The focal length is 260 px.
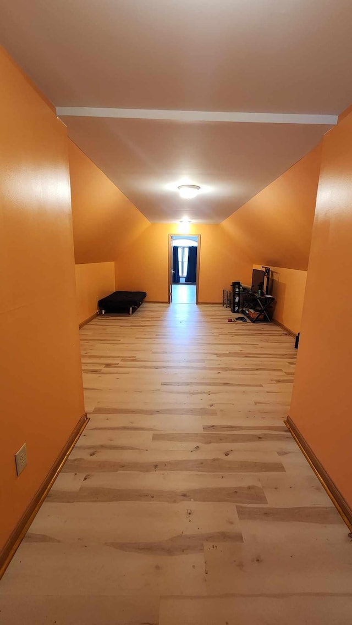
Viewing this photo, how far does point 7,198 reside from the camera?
1191 millimetres

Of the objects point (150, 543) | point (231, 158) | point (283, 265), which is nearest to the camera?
point (150, 543)

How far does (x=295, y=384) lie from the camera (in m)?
2.19

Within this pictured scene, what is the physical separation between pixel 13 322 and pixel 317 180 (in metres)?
2.71

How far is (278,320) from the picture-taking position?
223 inches

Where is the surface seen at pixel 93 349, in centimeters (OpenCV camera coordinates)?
(-129, 58, 404)

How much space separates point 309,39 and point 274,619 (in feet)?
7.98

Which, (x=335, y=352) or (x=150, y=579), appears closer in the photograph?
(x=150, y=579)

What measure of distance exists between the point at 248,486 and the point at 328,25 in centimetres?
236

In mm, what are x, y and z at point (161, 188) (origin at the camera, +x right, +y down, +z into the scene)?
(-185, -1635, 3414)

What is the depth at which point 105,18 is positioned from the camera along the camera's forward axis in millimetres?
1021

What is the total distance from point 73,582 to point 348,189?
2467 millimetres

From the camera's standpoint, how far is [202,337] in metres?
4.71

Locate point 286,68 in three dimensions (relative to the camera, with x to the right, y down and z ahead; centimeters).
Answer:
(53, -118, 125)

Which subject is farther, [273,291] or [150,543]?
[273,291]

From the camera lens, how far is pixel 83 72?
132cm

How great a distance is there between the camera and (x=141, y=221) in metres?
6.07

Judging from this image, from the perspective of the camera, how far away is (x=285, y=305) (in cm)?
537

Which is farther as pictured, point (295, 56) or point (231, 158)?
point (231, 158)

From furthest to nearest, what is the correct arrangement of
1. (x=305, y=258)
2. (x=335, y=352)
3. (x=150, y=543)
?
(x=305, y=258) > (x=335, y=352) > (x=150, y=543)

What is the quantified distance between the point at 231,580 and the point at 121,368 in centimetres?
243

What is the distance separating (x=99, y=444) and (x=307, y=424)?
1607mm

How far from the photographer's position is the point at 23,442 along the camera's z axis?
4.49ft
